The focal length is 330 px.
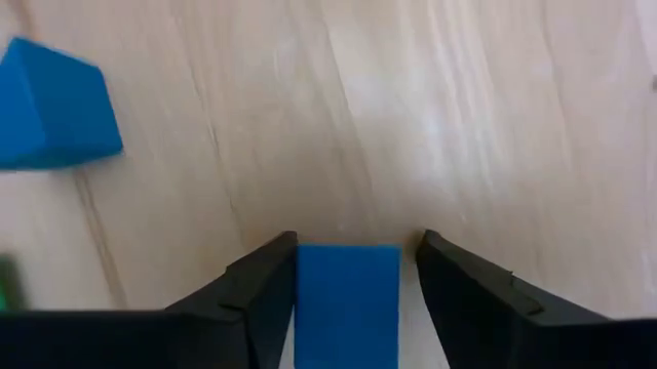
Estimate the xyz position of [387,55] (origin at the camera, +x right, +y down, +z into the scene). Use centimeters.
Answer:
(1.9, -4.2, 10.6)

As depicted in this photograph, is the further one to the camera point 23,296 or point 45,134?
point 23,296

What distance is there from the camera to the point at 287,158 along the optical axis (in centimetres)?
11.0

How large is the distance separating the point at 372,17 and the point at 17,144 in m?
0.103

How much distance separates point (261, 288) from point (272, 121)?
60 mm

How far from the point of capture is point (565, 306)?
61 millimetres

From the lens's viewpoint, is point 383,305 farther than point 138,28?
No

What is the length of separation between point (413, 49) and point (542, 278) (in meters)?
0.085

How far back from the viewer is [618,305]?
0.351 ft

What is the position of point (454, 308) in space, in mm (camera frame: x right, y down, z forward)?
(31, 30, 82)

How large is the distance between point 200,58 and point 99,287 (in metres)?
0.086

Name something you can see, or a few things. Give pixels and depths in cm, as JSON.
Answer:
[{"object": "blue block", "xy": [348, 298], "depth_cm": 9.0}]

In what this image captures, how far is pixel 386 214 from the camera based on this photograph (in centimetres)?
10.9

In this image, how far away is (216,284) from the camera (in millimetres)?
68

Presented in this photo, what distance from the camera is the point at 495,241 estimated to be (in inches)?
4.25

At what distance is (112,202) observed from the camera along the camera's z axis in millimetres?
113

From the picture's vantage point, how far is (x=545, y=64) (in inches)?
4.10
